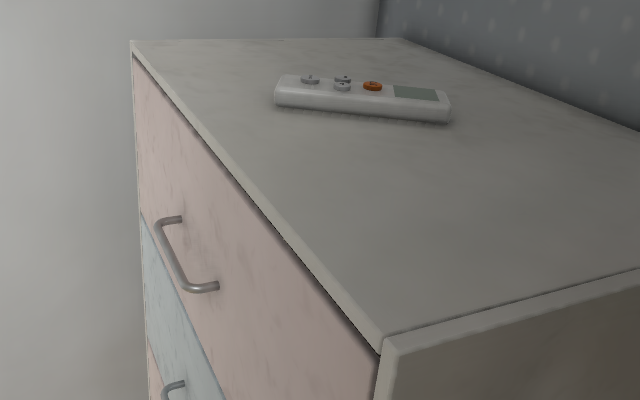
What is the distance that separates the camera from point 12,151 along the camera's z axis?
78.9 centimetres

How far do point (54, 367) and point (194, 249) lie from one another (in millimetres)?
573

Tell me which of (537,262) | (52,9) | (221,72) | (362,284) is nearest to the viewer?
(362,284)

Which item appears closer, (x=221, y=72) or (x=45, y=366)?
(x=221, y=72)

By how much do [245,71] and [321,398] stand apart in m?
0.40

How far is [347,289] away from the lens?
28.6 centimetres

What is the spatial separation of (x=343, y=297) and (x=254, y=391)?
0.621 ft

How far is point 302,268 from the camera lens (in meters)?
0.33

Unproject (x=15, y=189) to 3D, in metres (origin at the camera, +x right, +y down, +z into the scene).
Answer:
(-0.423, -0.015, 0.813)

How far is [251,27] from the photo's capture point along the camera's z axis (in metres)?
0.86

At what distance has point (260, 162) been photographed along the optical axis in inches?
16.36

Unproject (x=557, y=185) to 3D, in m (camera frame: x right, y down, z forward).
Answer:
(0.173, -0.011, 0.427)

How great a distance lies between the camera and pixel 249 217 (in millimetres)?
396

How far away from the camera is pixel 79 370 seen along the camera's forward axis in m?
0.99

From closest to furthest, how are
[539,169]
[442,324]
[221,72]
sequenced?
[442,324], [539,169], [221,72]

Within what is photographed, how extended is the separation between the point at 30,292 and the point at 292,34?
56.0 centimetres

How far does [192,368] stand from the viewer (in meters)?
0.63

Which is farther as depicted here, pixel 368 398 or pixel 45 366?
pixel 45 366

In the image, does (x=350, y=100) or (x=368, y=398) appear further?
(x=350, y=100)

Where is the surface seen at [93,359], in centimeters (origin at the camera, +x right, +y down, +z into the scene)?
(-38.5, 27.1, 99.4)

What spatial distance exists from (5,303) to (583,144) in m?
0.82

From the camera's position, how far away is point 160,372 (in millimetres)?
832

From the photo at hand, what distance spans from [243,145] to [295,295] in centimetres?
14.6
